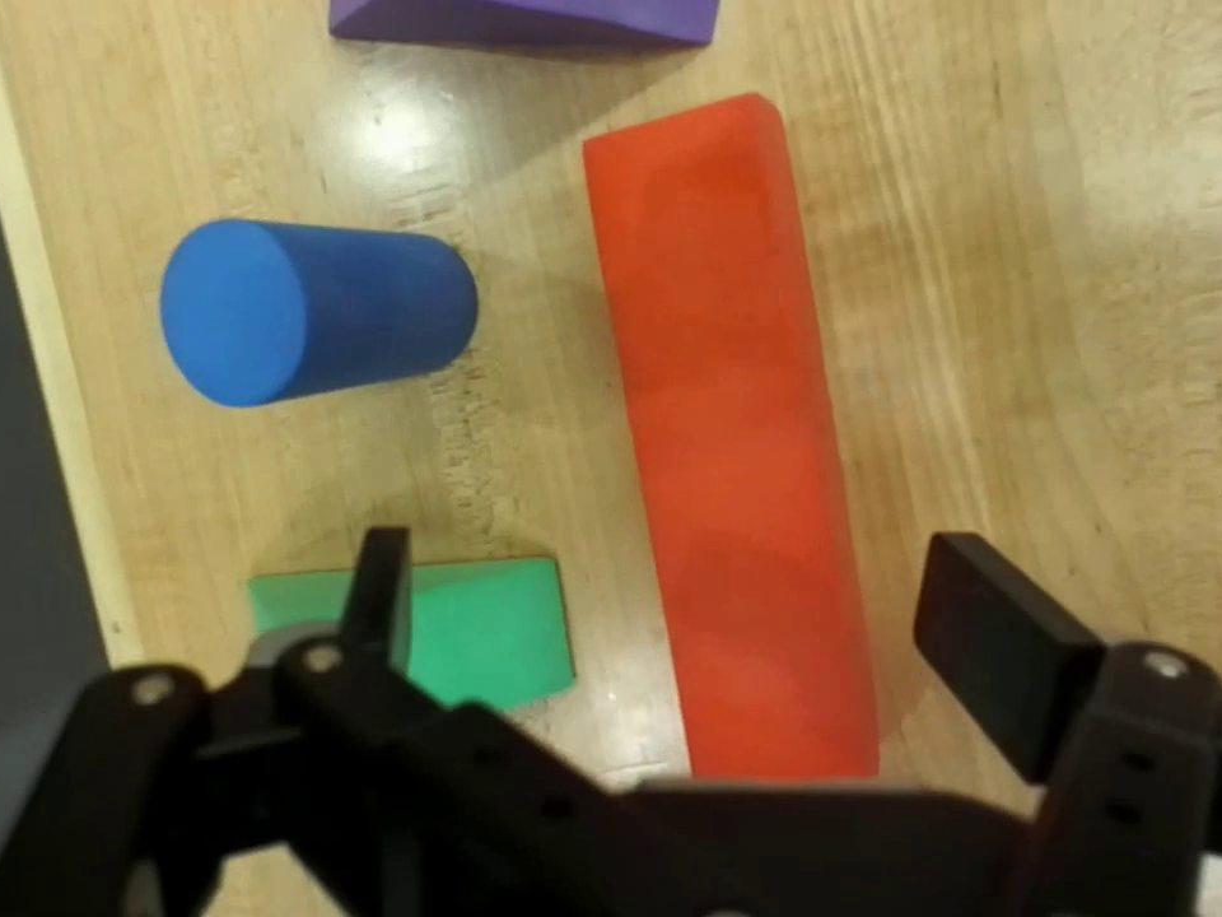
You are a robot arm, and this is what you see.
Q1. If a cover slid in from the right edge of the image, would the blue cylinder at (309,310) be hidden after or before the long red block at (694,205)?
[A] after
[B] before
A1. A

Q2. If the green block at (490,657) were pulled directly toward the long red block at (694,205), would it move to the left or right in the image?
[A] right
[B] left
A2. A

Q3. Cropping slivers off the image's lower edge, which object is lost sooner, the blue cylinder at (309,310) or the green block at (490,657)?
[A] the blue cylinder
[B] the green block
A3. B

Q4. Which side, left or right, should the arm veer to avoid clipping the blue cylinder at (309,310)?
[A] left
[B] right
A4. B

